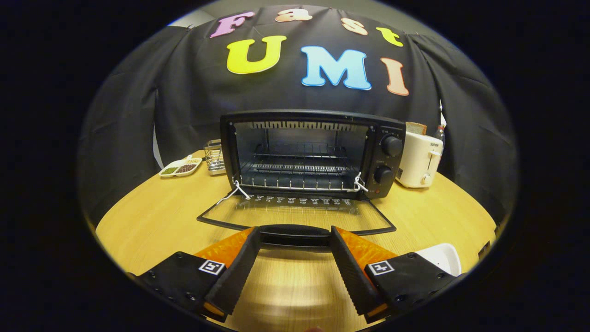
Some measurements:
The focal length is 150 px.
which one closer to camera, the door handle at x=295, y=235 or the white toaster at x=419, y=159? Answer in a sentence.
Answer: The door handle is closest.
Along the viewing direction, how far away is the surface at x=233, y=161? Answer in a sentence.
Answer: It's about 23.7 cm away.
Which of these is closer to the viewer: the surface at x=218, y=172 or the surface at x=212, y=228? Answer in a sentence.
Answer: The surface at x=212, y=228 sits closer.
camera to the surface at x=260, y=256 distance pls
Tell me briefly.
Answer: Looks like 15.7 cm.
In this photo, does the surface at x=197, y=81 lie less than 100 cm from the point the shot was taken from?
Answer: Yep
